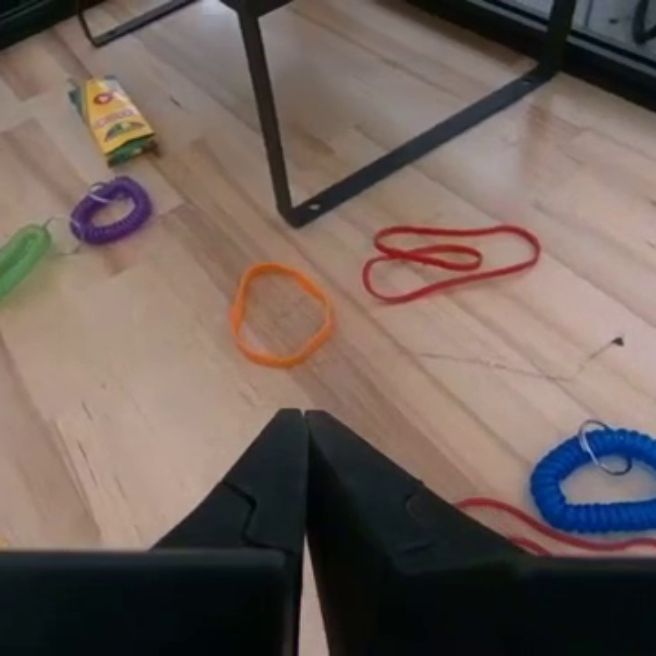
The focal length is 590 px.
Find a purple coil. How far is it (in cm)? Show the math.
Pixel: (97, 235)
Edge pixels: (71, 231), (146, 194)
Size in pixels = √((146 - 71)² + (231 - 194)²) = 84 px
Actual size ≈ 5.2 cm
Distance from the camera = focal length · actual size / size in pixels = 590 · 5.2 / 84 = 36.5 cm
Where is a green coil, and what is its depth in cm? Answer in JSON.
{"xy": [15, 261], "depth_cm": 35.6}
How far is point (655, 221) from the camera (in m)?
0.30
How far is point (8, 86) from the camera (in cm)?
49.6
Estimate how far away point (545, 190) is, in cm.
32.8
